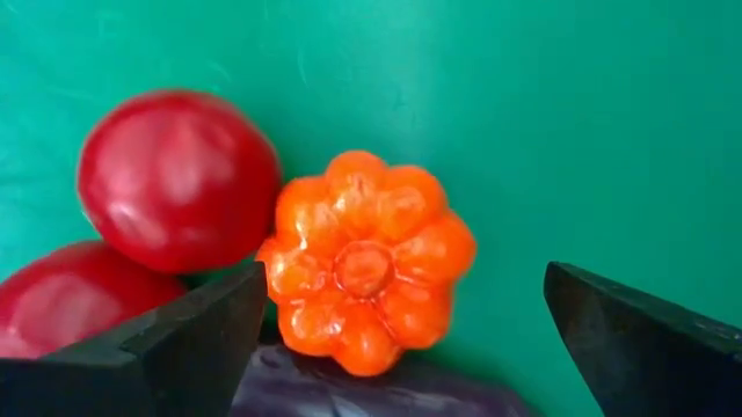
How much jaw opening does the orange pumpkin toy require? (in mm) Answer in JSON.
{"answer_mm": 69}

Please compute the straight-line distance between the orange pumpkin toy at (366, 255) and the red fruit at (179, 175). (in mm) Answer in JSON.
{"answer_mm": 68}

